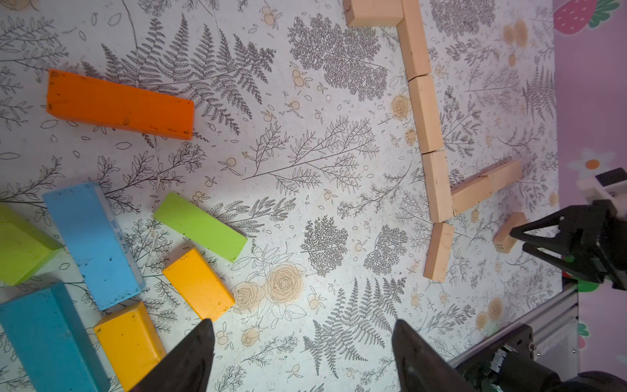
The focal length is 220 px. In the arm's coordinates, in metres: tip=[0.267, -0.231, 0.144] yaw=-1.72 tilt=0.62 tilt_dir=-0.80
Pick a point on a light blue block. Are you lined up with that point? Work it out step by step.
Light blue block: pixel (79, 208)
Where the gripper would land if lowered vertically: (253, 259)
Offset right in the image: about -0.125 m
Offset up in the image: about 0.049 m
Image right, in the arm's axes = (cos(yaw), sin(yaw)) = (cos(-1.72), sin(-1.72)) = (-0.149, -0.989)
Image up, in the arm's axes = (-sin(yaw), cos(yaw)) = (0.989, -0.149)
Move = offset right * image right + offset up * image up = -0.125 * (-0.149, -0.989) + 0.049 * (0.989, -0.149) = (0.067, 0.116) m
Target = tip + move = (0.267, -0.231) + (0.067, 0.116) = (0.334, -0.115) m
Length of the move = sqrt(0.067^2 + 0.116^2) = 0.134 m
Lined up (within 0.02 m)? 0.134 >= 0.02, so no
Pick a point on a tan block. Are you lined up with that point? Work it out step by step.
Tan block: pixel (436, 266)
Where the gripper would land if lowered vertically: (253, 259)
Offset right in the image: about 0.240 m
Offset up in the image: about -0.028 m
Image right, in the arm's axes = (cos(yaw), sin(yaw)) = (cos(-1.72), sin(-1.72)) = (-0.149, -0.989)
Image up, in the arm's axes = (-sin(yaw), cos(yaw)) = (0.989, -0.149)
Move = offset right * image right + offset up * image up = 0.240 * (-0.149, -0.989) + (-0.028) * (0.989, -0.149) = (-0.063, -0.233) m
Target = tip + move = (0.267, -0.231) + (-0.063, -0.233) = (0.204, -0.464) m
Length of the move = sqrt((-0.063)^2 + (-0.233)^2) = 0.241 m
Lined up (within 0.02 m)? 0.241 >= 0.02, so no
